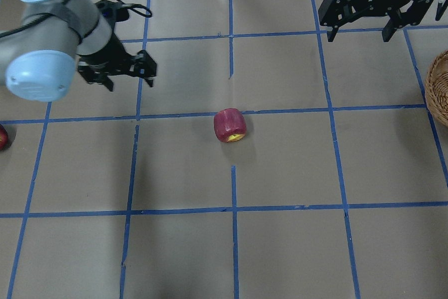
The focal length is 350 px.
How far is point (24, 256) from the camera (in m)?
0.77
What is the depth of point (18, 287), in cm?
74.3
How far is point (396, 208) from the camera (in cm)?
76.8
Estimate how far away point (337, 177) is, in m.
0.80
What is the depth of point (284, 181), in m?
0.81
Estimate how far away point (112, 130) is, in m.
0.88
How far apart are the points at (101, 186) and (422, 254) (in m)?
0.72
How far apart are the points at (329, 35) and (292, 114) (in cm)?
33.0
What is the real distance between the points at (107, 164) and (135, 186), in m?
0.09
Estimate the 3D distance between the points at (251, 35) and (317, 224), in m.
0.53
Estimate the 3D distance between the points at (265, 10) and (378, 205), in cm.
60.3
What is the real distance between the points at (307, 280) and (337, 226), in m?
0.13
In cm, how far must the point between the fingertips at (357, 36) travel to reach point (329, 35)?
5.2
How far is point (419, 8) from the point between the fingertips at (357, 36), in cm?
10.1
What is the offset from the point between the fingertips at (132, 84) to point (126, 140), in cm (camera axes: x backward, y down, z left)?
-10.5, 12.8, 4.3
